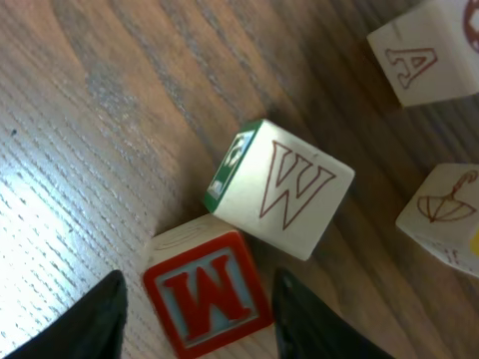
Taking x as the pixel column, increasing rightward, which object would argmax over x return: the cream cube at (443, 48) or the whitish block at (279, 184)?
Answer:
The cream cube.
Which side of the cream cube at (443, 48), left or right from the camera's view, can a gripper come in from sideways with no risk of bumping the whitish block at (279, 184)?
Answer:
Right.
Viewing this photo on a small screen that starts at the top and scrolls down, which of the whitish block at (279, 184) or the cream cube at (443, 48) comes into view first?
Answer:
The cream cube.
